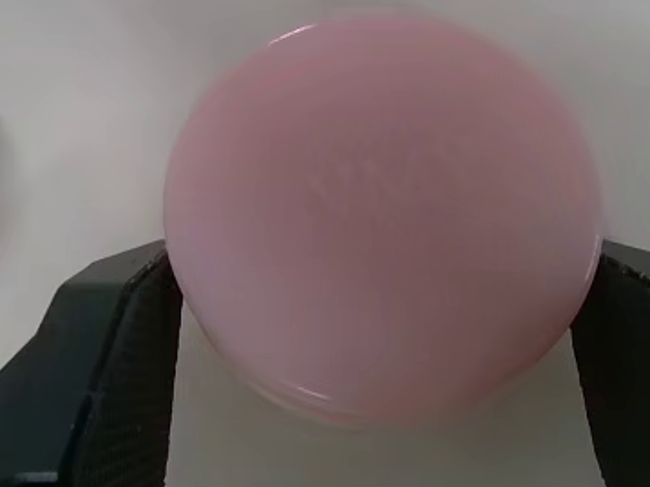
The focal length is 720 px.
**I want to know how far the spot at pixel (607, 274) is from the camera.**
8.6 cm

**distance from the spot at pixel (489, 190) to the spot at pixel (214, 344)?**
3.6 cm

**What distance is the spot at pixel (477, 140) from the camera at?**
8.6 cm

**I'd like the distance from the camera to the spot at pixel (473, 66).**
8.9 cm

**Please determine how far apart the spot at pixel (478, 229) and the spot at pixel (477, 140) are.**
1.1 cm

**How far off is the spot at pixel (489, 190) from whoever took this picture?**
8.4 cm

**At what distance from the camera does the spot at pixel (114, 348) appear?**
7.0 cm

